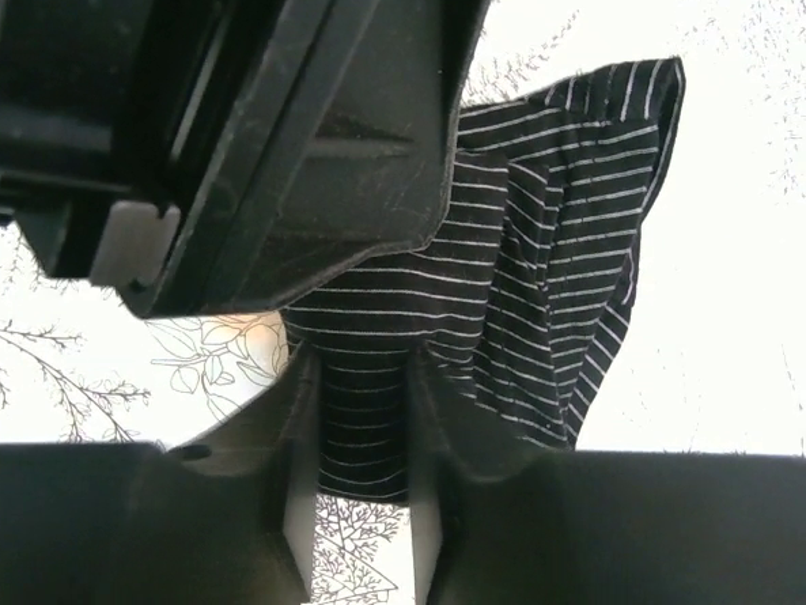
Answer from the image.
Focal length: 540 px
The camera is separated from the striped cloth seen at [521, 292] by 14.5 cm.
I need to move sideways to line up with the striped cloth, and the move is 4.2 cm to the right.
